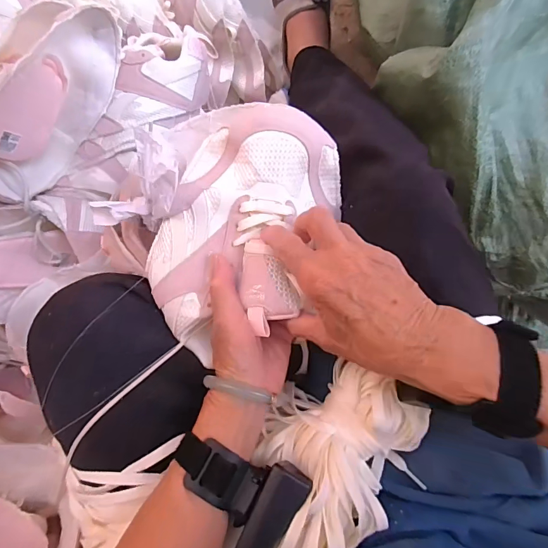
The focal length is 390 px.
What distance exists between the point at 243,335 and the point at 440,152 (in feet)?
1.129

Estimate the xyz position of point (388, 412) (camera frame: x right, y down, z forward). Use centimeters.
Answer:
(8.1, 9.8, 29.4)

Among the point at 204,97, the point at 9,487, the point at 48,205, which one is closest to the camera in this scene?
the point at 9,487

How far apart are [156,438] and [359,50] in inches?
27.73

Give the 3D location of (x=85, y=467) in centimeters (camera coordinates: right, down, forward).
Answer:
(-15.6, 15.7, 31.4)

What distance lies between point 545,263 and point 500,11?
0.943 ft

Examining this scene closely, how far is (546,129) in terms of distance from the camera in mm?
470

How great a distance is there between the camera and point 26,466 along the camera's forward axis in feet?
1.117

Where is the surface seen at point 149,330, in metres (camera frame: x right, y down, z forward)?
(-0.109, 0.048, 0.328)

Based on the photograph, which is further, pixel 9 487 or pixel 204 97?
pixel 204 97

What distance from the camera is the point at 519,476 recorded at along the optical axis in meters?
0.331

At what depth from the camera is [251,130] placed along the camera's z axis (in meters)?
0.306

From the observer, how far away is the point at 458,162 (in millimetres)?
448

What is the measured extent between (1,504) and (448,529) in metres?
0.372

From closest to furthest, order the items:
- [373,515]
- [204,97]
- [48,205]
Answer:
[373,515] < [48,205] < [204,97]

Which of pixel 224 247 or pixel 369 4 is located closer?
pixel 224 247

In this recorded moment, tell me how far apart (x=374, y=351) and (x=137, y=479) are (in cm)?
21.6

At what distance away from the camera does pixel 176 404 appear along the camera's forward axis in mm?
327

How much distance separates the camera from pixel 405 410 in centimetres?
30.4

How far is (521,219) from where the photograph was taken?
0.498 metres

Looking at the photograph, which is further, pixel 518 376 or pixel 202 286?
pixel 202 286

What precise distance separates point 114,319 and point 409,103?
395 mm

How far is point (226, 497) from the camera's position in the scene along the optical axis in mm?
282
